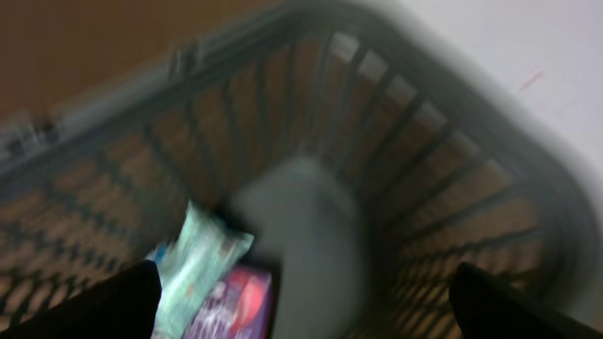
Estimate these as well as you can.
Work out whether the point at x=149, y=110 or the point at x=433, y=188 is the more distant one.
(A) the point at x=149, y=110
(B) the point at x=433, y=188
-> B
Figure out the depth difference between the point at x=503, y=42 and the closer point at x=304, y=40
(A) 11.1 cm
(B) 5.8 cm
(C) 1.6 cm
(D) 3.0 cm
-> A
which of the point at x=192, y=223 and the point at x=206, y=61 does the camera see from farther away
(A) the point at x=192, y=223
(B) the point at x=206, y=61
-> A
What's the distance to the point at x=57, y=133 from the camera position?
(A) 117.8 cm
(B) 34.8 cm
(C) 64.0 cm
(D) 18.9 cm
-> D
